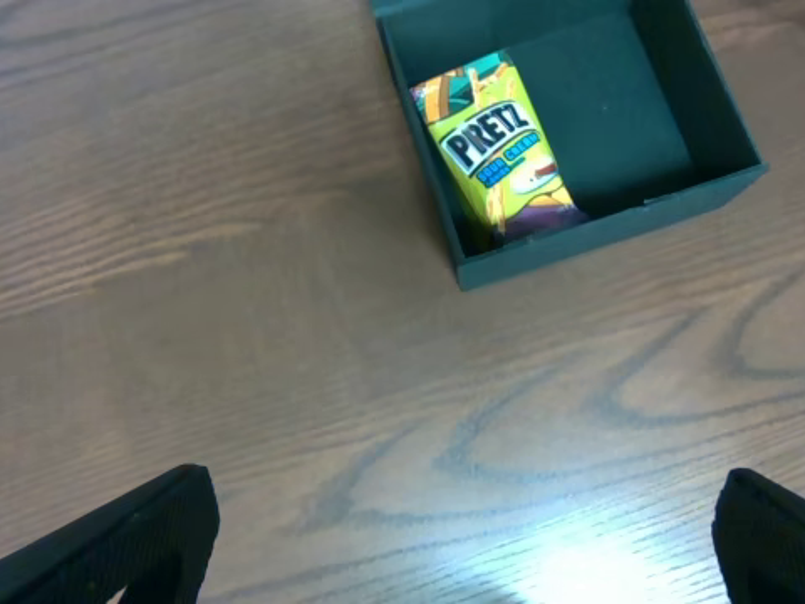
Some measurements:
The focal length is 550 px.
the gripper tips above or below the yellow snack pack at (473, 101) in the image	below
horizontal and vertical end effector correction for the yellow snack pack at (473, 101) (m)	right by 0.009, then up by 0.030
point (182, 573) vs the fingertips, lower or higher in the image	lower
